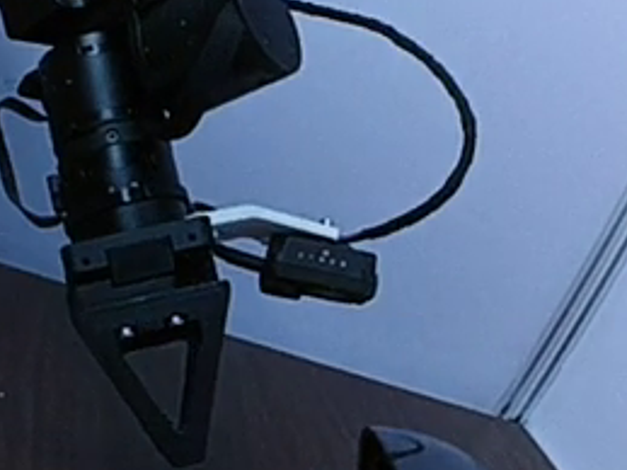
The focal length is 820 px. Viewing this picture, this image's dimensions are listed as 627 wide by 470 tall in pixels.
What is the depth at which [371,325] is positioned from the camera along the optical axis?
881 mm

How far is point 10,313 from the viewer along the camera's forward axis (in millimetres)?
619

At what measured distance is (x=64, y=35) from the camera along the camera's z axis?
1.215ft

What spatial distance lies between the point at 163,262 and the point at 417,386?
2.122ft

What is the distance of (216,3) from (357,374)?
55.6 centimetres

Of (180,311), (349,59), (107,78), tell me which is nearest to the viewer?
(180,311)

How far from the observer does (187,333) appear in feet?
1.111

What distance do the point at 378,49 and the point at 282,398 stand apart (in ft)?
1.099

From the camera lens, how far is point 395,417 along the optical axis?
0.782 meters

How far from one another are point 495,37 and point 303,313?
343mm

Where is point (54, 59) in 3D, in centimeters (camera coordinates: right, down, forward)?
(-12.1, -8.5, 37.1)

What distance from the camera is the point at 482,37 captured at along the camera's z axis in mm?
791

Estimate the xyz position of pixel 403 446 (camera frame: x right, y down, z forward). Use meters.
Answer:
(0.011, 0.025, 0.094)

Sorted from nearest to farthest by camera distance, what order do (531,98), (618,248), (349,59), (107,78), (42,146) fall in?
1. (107,78)
2. (42,146)
3. (349,59)
4. (531,98)
5. (618,248)

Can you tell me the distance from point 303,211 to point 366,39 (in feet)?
0.585

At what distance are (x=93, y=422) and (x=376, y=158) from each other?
1.302 ft

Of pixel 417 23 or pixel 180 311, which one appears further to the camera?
pixel 417 23

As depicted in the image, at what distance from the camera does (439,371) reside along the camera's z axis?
93.3 cm

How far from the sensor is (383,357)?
902 millimetres

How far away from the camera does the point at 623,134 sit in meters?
0.884

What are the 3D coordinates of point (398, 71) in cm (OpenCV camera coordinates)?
(8.2, -15.7, 77.8)

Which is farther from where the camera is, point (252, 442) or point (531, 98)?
point (531, 98)
